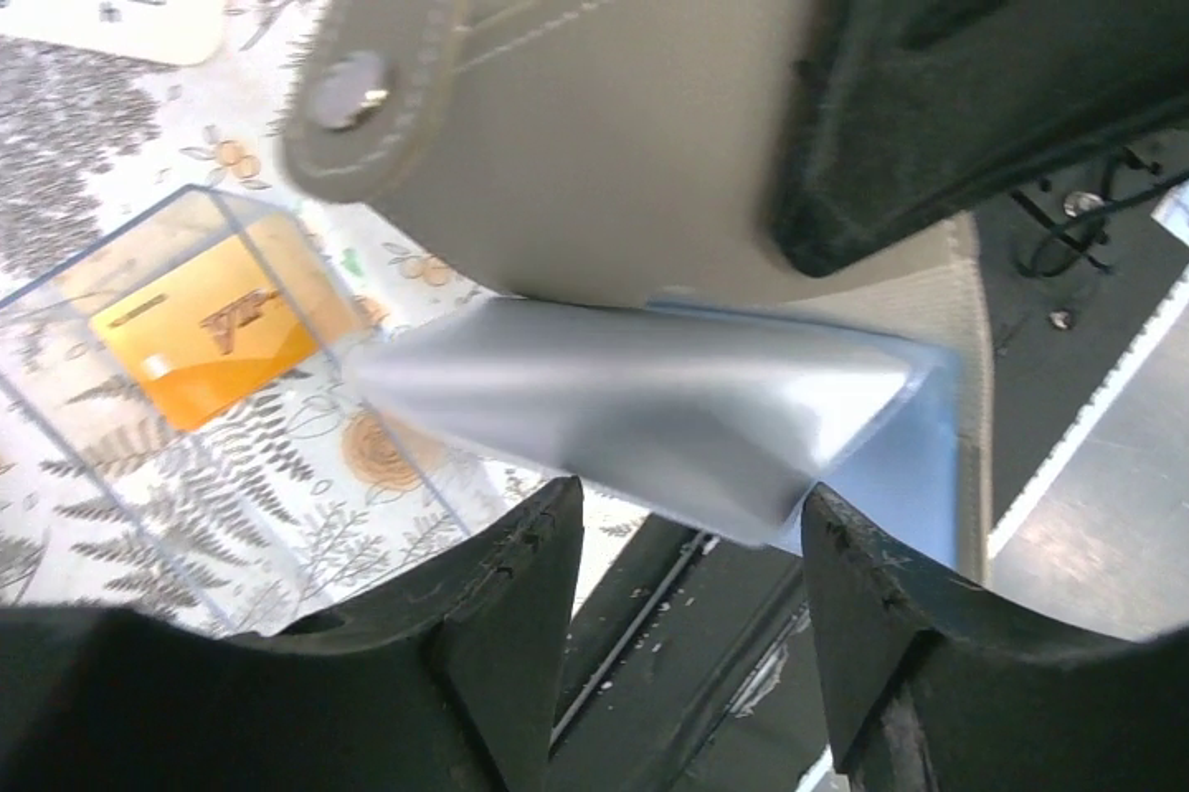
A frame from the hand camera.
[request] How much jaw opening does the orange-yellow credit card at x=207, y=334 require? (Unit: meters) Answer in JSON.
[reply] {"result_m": 0.055}
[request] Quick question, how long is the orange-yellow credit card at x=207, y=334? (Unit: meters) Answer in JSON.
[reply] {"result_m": 0.086}
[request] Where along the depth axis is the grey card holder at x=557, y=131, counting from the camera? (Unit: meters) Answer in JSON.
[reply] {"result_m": 0.108}
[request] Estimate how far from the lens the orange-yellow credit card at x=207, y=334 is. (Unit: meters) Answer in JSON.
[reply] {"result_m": 0.286}
